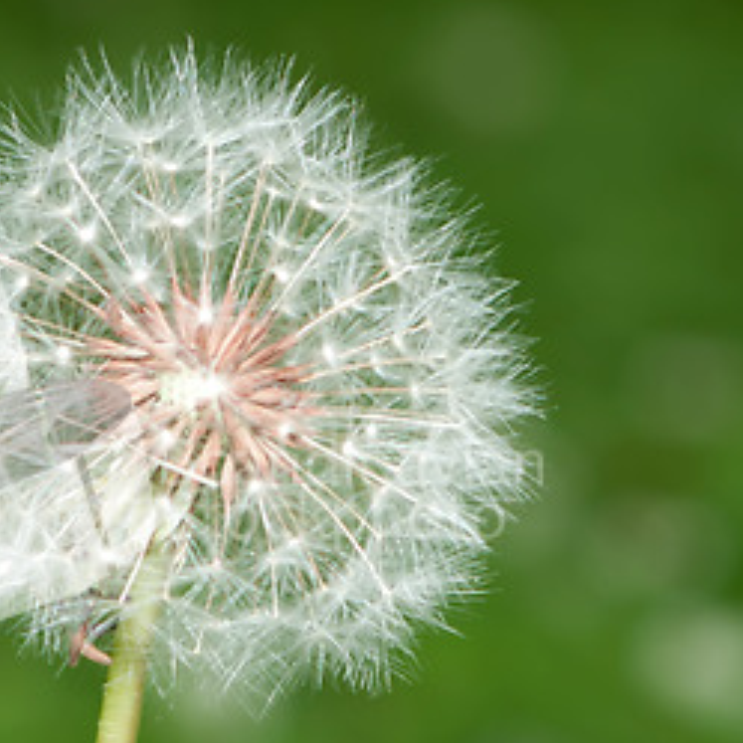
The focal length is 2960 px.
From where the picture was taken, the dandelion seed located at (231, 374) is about 7.2 in away.
